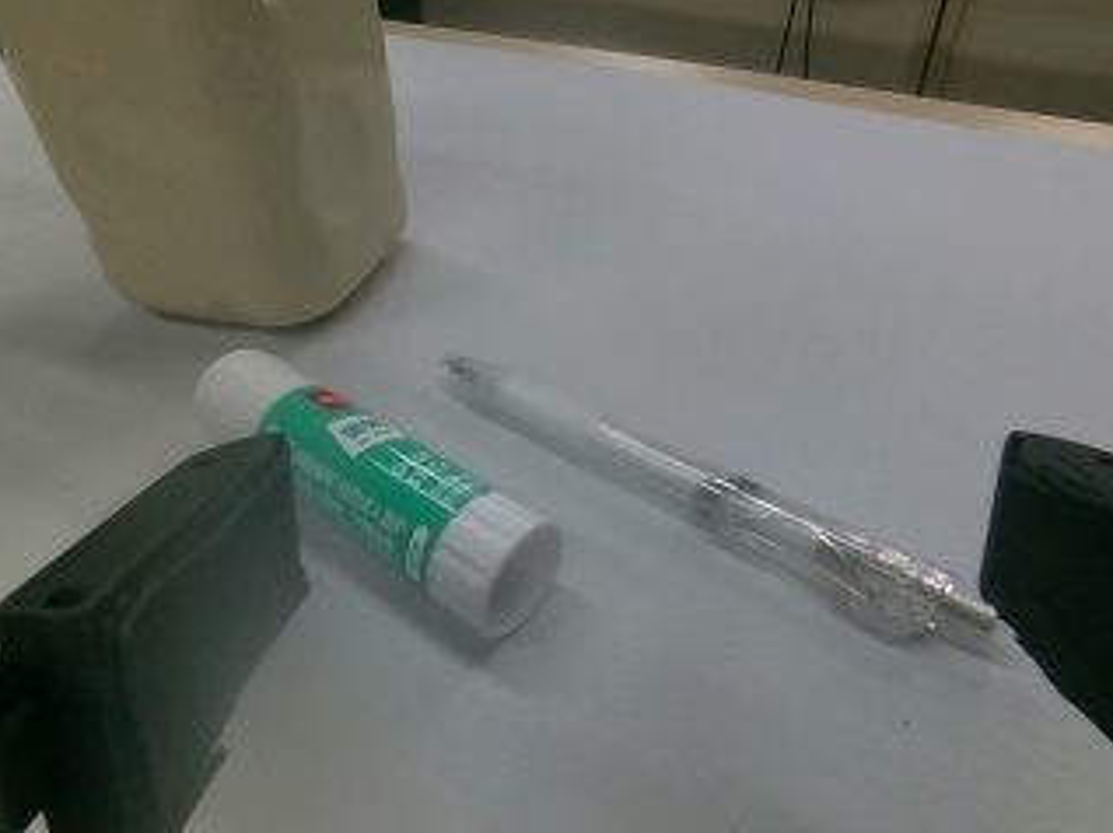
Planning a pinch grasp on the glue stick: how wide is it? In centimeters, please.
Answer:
2.2 cm, roughly.
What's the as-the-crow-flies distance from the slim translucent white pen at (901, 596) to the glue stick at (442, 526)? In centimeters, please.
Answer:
Around 9.2 cm.
